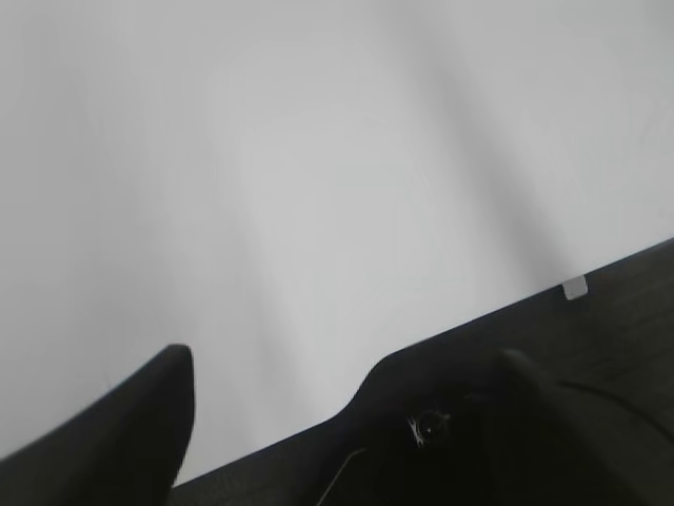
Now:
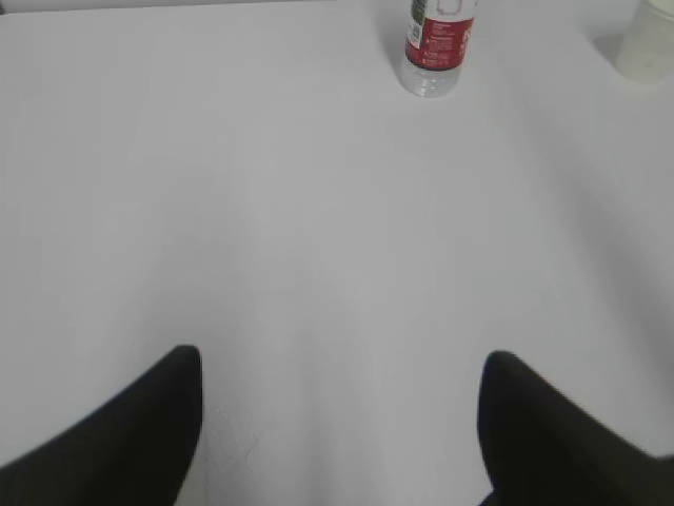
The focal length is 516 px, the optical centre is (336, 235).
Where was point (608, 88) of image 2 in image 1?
out of view
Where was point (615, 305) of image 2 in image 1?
[465, 190]
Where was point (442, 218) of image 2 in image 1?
[306, 127]
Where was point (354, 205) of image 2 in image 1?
[215, 126]
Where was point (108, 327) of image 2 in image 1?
out of view
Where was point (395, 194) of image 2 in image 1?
[256, 107]
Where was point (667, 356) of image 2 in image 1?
[507, 230]
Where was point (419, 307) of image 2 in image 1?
[295, 225]
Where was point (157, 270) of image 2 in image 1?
[16, 236]
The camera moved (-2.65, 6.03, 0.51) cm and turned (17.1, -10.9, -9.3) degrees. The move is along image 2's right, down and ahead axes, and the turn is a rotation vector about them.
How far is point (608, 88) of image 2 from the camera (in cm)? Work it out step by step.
Same point in image 1: out of view, so can't triangulate
Estimated depth ≈ 57.0 cm
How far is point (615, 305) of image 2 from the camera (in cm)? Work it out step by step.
Same point in image 1: (465, 190)
Lens distortion: small
With the camera's turn undone = (465, 190) rotated by (-17.1, 10.9, 9.3) degrees = (574, 380)
Shift in y = 380 - 305 = 75 px
Pixels from centre = 380 - 235 = 145 px
Depth = (focal length × move down - pixels from centre × move ahead) / shift = (516 × 6.03 - 145 × 0.51) / 75 = (3111.48 - 73.95) / 75 = 3037.53 / 75 = 40.5 cm
